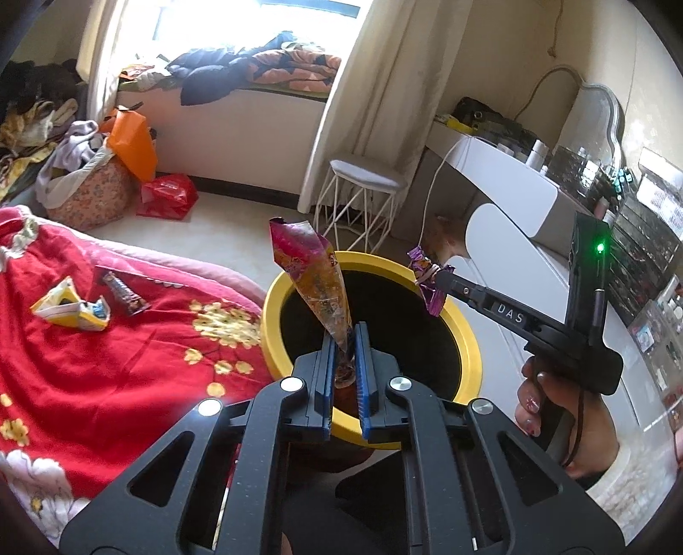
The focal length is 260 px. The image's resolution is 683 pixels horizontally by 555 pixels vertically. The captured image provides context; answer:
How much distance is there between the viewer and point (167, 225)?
1070 millimetres

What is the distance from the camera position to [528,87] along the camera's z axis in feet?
2.879

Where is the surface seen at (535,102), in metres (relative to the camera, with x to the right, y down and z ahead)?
(0.955, -0.835, 0.820)

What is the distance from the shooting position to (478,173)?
2.285 ft

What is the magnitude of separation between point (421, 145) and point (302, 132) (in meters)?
0.598

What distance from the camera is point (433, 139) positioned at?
1056mm

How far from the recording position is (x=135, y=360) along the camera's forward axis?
7.02 inches

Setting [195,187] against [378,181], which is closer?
[378,181]

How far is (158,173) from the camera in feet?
4.039

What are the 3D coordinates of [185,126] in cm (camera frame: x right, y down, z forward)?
(-85.3, -79.7, 109.2)

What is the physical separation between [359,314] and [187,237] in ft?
3.301

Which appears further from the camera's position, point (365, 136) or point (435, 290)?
point (365, 136)

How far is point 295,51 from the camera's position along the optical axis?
929mm

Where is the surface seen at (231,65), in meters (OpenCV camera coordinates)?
(-0.520, -0.977, 0.878)

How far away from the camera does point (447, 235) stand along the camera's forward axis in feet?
3.484

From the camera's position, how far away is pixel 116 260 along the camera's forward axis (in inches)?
9.74

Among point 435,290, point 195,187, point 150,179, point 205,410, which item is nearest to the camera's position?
point 205,410

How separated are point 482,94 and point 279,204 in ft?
4.233

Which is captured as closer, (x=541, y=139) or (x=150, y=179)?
(x=541, y=139)

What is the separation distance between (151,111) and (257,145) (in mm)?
722

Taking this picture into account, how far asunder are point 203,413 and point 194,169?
158.4cm

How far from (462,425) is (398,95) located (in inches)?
50.15

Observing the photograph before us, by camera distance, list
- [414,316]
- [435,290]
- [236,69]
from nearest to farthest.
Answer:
[435,290], [414,316], [236,69]
